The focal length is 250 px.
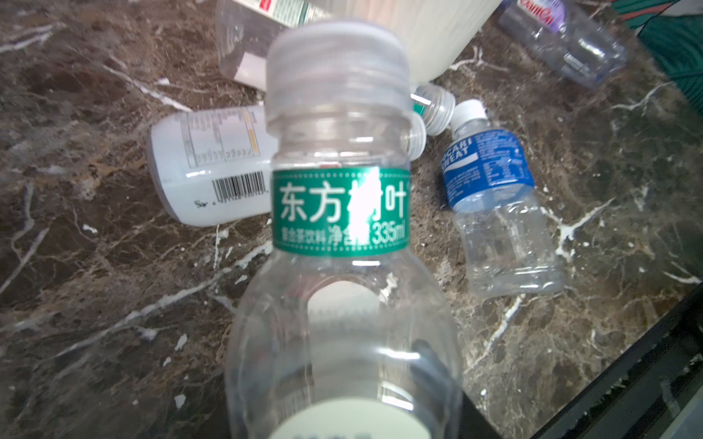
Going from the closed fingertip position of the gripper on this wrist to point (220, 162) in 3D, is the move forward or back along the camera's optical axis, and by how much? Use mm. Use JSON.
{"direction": "forward", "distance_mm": 39}

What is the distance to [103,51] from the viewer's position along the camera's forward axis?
0.690ft

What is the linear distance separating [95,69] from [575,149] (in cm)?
51.2

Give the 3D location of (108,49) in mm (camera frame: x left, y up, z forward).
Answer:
(203, 130, 212)

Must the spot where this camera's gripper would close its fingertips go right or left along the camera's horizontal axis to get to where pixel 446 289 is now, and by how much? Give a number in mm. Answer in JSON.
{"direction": "right", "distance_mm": 89}

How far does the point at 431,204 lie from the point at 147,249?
0.232 meters

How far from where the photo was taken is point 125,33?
0.220 m

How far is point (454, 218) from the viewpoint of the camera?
9.29 inches

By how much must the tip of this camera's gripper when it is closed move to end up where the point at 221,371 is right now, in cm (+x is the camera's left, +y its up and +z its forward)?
(7.9, -4.7, 6.7)

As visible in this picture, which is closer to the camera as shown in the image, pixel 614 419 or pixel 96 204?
pixel 96 204

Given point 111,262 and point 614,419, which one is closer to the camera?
point 111,262

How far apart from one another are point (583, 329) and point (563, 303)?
1.08 inches

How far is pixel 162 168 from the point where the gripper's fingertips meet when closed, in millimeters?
121

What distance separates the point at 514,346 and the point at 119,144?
0.357 meters

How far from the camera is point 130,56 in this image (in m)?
0.214

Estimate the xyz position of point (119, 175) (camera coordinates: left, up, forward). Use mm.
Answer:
(167, 25, 183)

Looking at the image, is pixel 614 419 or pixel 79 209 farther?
pixel 614 419

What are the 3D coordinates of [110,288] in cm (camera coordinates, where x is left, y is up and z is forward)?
(15.3, -4.7, 16.1)

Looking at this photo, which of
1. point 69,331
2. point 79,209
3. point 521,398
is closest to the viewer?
point 69,331

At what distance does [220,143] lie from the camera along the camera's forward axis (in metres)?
0.134

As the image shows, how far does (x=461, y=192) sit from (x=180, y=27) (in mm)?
295

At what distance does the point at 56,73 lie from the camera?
19.6 cm

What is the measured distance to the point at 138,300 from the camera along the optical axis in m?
0.162

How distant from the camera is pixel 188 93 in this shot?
216 millimetres

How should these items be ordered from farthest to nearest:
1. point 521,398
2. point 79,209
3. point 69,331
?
point 521,398, point 79,209, point 69,331

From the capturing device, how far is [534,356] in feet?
0.698

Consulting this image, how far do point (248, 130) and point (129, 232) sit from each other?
0.117 m
